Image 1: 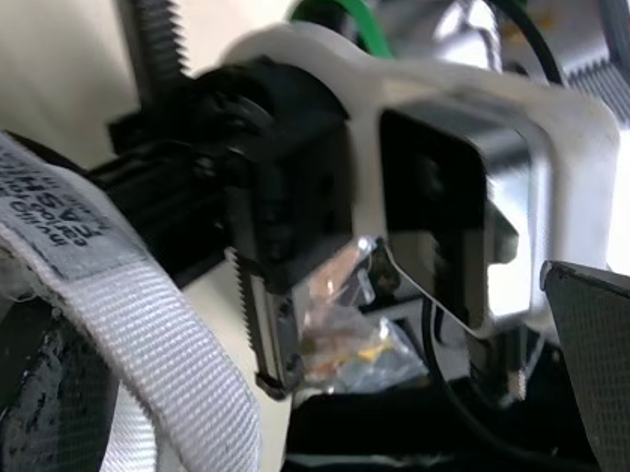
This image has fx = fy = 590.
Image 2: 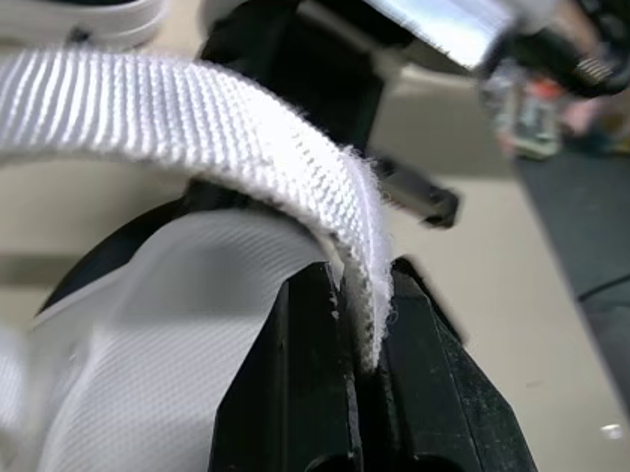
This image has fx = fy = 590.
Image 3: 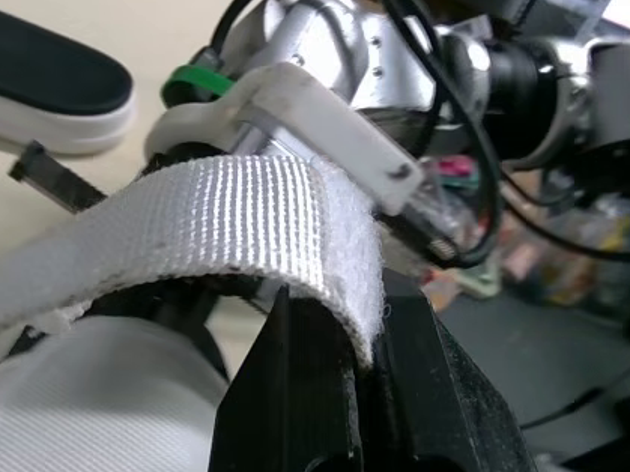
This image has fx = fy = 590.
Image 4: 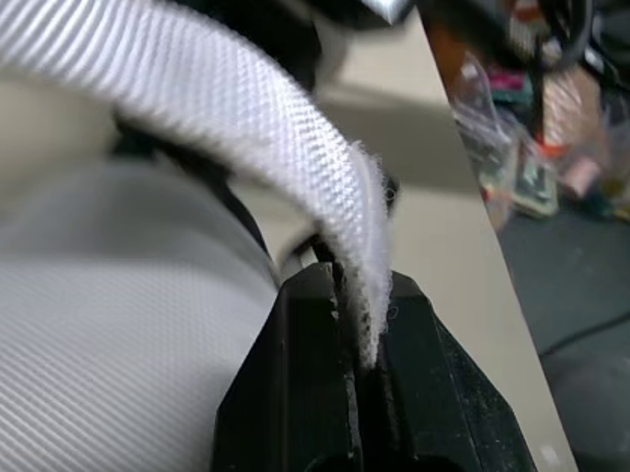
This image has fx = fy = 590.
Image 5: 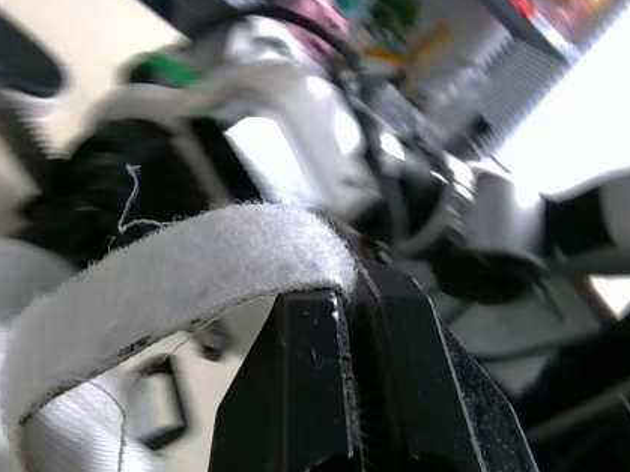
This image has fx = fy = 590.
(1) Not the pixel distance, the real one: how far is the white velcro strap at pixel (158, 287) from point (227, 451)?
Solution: Roughly 2.1 cm.
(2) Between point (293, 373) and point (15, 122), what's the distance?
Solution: Roughly 15.1 cm.
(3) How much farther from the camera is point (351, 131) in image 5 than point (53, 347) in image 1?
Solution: 8.9 cm.
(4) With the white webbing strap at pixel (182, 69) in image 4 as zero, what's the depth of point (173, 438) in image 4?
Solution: Roughly 2.3 cm.
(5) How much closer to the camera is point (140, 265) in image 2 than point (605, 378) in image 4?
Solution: 22.4 cm.
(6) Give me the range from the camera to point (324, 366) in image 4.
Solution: Roughly 6.4 cm.
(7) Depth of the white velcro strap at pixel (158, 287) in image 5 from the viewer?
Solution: Roughly 7.0 cm.
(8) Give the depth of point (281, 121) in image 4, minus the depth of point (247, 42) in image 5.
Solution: -16.1 cm.
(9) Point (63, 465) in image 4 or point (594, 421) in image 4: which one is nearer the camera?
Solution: Point (63, 465) in image 4.
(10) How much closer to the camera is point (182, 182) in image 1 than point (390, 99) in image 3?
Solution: 10.5 cm.
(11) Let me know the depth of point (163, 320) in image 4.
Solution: Roughly 10.1 cm.
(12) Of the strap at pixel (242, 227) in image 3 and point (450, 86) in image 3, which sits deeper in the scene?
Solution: Point (450, 86) in image 3.
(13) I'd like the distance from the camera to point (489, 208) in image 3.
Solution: Roughly 19.1 cm.
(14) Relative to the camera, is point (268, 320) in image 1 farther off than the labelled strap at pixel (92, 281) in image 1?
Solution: Yes.
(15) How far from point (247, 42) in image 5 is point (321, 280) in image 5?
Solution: Roughly 16.9 cm.
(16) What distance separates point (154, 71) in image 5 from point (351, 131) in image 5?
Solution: Roughly 8.3 cm.
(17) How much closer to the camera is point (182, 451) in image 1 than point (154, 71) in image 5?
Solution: 13.2 cm.
